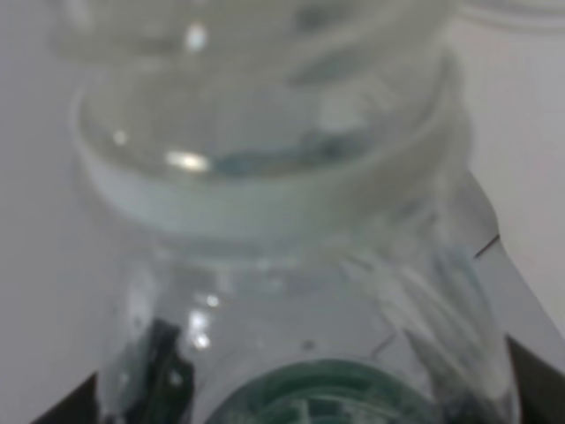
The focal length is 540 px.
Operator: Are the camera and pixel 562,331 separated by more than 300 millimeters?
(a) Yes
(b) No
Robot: (a) Yes
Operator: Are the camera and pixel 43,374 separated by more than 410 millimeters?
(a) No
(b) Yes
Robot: (a) No
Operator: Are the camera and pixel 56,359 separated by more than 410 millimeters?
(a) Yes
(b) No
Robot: (b) No
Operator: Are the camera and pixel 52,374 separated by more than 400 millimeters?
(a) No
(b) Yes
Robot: (a) No
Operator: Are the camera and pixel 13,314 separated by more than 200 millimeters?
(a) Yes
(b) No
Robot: (a) Yes
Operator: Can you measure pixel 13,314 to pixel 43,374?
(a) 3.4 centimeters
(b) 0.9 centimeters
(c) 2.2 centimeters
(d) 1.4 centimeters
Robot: (a) 3.4 centimeters
